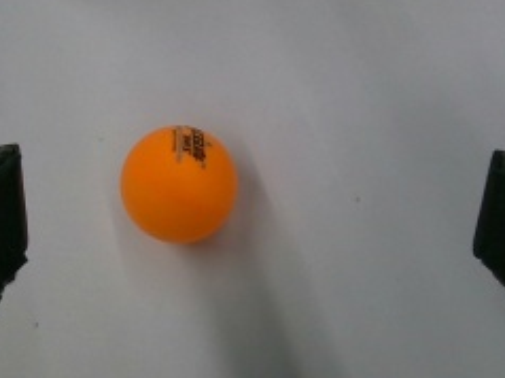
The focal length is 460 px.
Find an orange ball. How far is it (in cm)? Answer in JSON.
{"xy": [179, 177], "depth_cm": 14.4}
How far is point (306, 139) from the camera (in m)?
0.187
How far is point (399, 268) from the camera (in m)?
0.165
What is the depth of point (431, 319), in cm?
15.8
